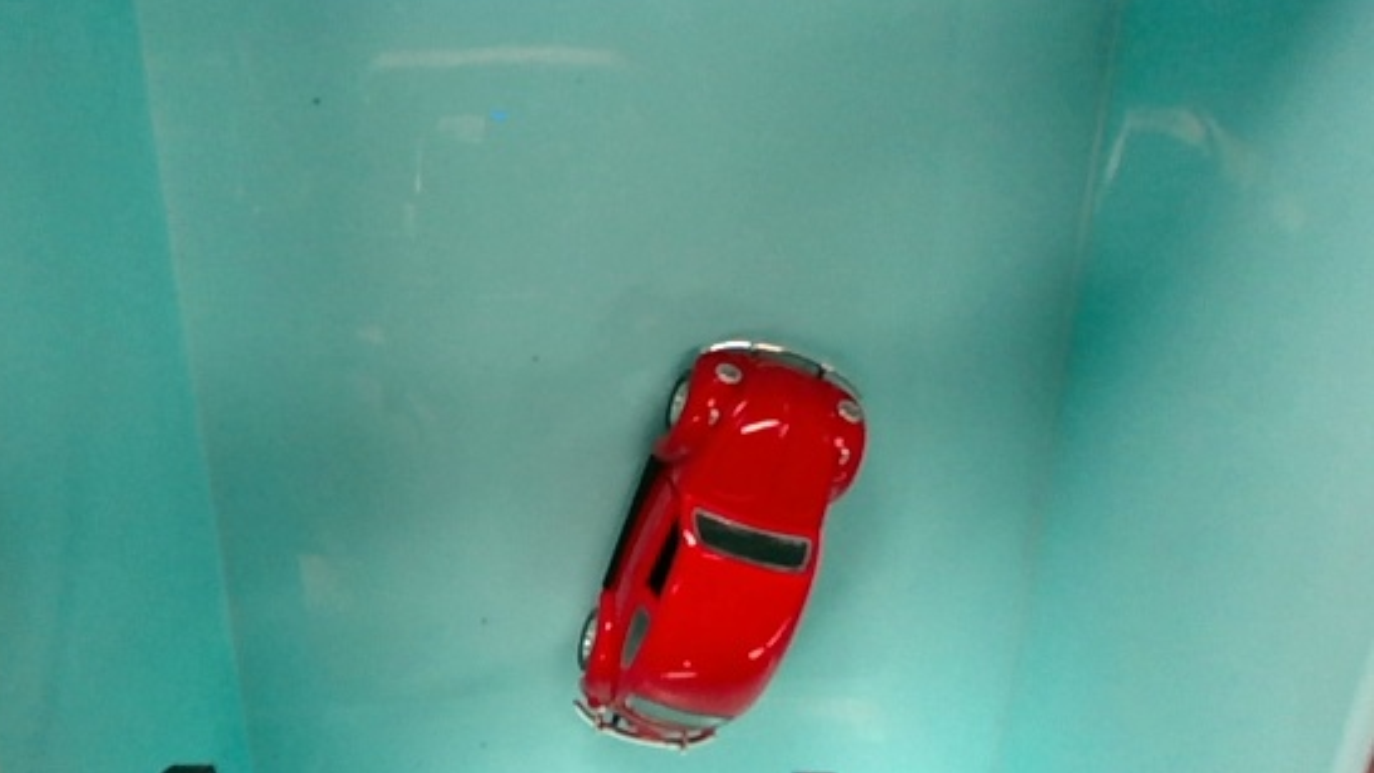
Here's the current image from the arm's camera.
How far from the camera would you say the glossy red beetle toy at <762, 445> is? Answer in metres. Estimated at 0.229 metres.
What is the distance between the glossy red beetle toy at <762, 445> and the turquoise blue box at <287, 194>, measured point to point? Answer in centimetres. It's about 12.5 centimetres.
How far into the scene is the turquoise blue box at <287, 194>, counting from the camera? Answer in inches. Its depth is about 8.8 inches.
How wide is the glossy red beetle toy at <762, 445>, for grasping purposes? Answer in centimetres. About 4.6 centimetres across.
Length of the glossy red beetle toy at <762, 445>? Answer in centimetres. 11.1 centimetres end to end.
